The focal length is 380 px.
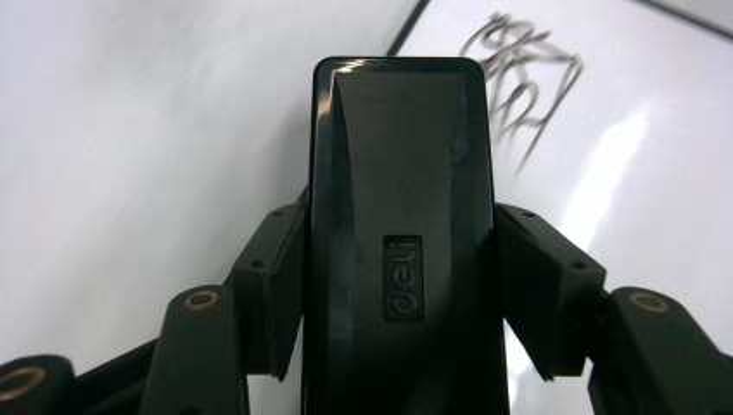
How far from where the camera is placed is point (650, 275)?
123mm

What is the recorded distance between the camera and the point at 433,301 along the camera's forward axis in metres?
0.080

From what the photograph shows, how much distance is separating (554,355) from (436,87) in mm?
63

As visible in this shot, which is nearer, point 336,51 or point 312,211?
point 312,211

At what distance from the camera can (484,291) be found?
81 millimetres

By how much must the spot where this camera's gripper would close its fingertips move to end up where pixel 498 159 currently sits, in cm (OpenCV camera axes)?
(3.7, -2.4, 1.8)

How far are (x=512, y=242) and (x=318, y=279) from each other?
4.2 cm

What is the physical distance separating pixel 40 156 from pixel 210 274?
7.9 centimetres

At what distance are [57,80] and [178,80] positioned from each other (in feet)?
0.155

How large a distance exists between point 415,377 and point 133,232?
4.33 inches

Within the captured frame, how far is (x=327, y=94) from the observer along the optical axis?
3.58 inches

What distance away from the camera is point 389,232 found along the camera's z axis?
8.4 centimetres

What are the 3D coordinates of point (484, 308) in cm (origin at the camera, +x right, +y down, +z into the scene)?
(2.5, 2.2, 8.0)

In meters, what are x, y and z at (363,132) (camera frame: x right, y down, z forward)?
(-0.001, -0.018, 0.088)

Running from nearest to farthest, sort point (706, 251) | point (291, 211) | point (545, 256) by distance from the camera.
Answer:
point (545, 256), point (291, 211), point (706, 251)

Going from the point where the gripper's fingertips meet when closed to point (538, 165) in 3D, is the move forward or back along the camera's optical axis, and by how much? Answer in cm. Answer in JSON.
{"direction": "forward", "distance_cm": 1.8}

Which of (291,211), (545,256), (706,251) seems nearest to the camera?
(545,256)

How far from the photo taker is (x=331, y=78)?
9.2 centimetres

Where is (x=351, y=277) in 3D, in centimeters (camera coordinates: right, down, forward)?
(-0.3, 1.5, 8.1)

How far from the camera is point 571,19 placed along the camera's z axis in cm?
14.4

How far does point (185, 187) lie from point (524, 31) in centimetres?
14.0

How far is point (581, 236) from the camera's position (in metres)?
0.126

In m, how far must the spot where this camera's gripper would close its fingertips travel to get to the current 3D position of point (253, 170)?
0.060

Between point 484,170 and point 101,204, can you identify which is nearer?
point 484,170

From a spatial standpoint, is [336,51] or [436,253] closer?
[436,253]

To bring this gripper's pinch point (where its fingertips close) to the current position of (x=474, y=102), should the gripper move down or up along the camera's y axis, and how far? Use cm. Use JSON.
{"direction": "up", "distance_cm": 3.3}

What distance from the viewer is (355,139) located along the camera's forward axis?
3.47 inches
